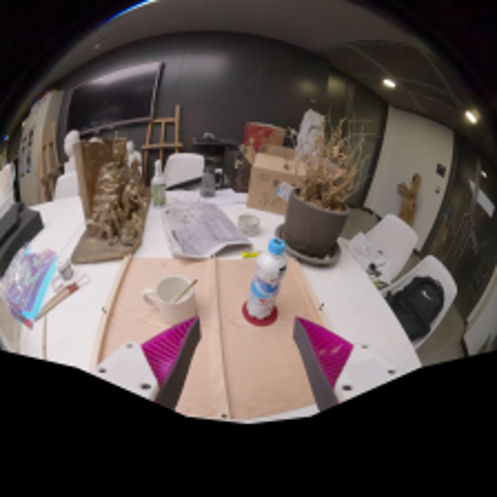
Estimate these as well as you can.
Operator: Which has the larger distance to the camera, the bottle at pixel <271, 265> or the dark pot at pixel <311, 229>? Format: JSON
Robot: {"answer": "dark pot"}
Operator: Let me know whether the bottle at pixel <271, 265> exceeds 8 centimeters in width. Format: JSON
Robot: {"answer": false}
